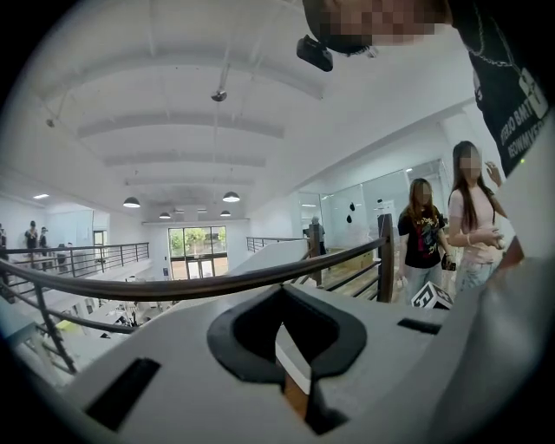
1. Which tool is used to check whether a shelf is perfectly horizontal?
A spirit level
2. Need to know if point (x=307, y=215) is further from the camera than point (x=394, y=186).
yes
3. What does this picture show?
It shows a wide fisheye view of a large white hall with people standing around on an upper level, and part of a gripper in the foreground.
4. Given point (x=231, y=119) and point (x=363, y=178), return the one farther from the camera. Use a full sentence.
Of point (x=231, y=119) and point (x=363, y=178), the more distant from the viewpoint is point (x=363, y=178).
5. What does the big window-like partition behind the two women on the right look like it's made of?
Glass
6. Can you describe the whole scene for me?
This is a fisheye view of a bright, white indoor space with a high ceiling, seen from an upper level with a dark railing. Two women with long hair stand on the right, and another person leans in close at the top. More people are in the distance on the left, and tall glass doors let in daylight at the far end.
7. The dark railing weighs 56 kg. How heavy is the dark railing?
The dark railing weighs 56 kg.
8. Check which of point (x=300, y=163) and point (x=202, y=151) is farther from the camera. Use a full sentence.
In this photo, of point (x=300, y=163) and point (x=202, y=151), the more distant one is point (x=202, y=151).
9. Report the depth value at the dark railing near (x=173, y=285). (Unit: meters) Use a full sentence.
The depth of the dark railing near (x=173, y=285) is 0.40 m.
